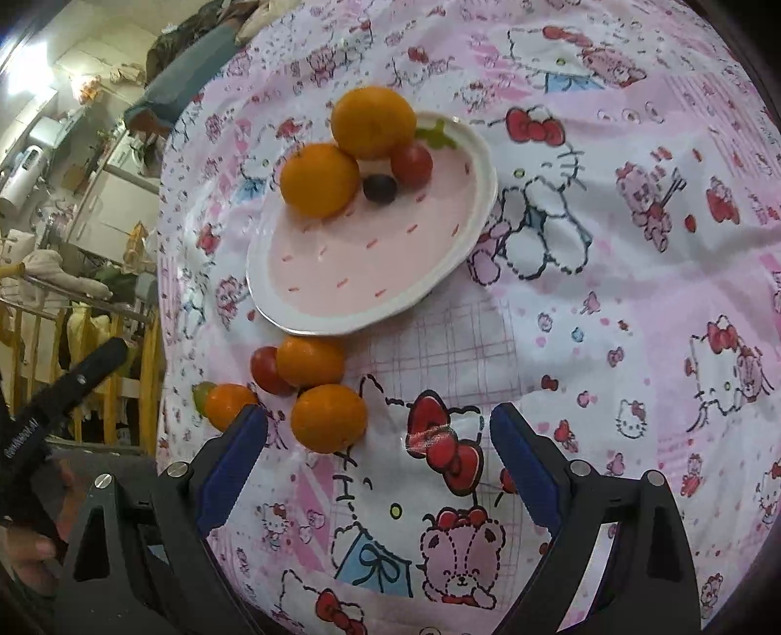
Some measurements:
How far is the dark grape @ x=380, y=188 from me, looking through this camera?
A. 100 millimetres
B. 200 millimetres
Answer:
B.
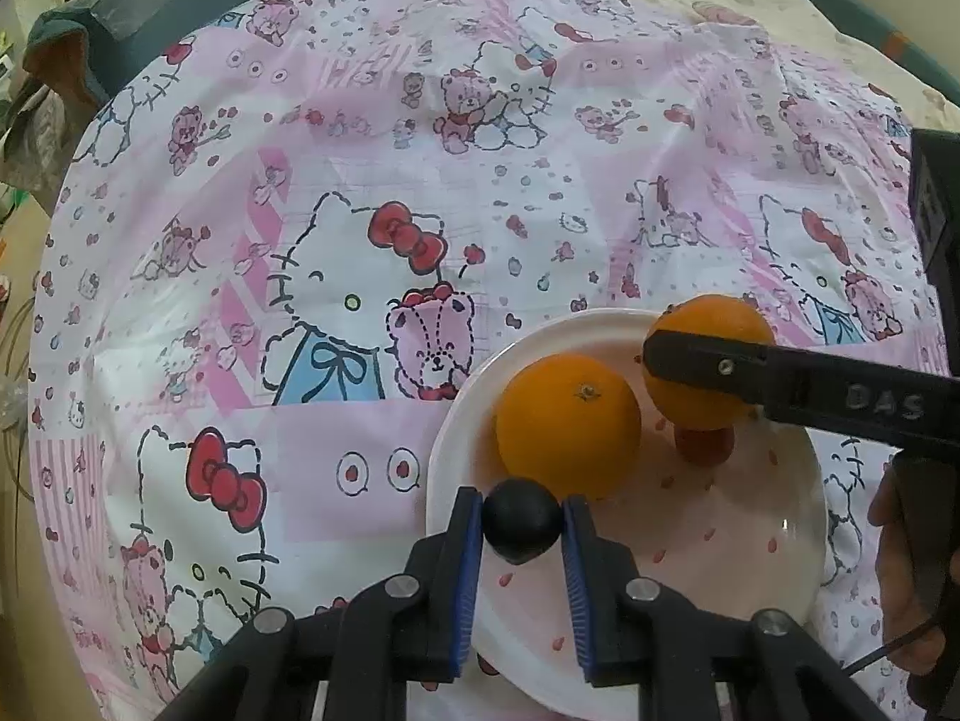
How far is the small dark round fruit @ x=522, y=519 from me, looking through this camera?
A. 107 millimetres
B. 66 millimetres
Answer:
A.
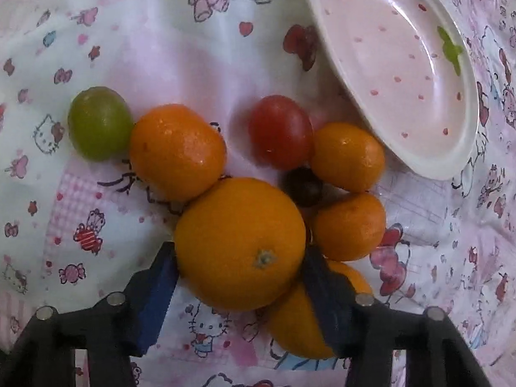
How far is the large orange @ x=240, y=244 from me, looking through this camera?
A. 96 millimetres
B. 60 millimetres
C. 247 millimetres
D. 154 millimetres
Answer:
A.
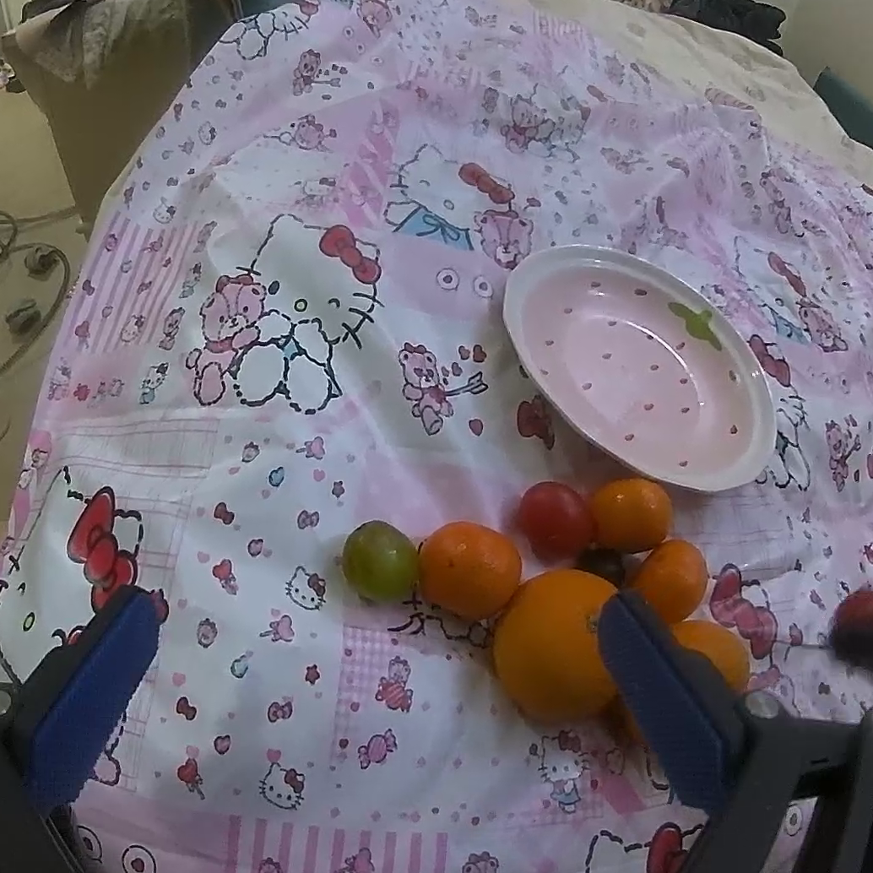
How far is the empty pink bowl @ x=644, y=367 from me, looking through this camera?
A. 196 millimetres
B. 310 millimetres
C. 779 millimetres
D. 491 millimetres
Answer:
B.
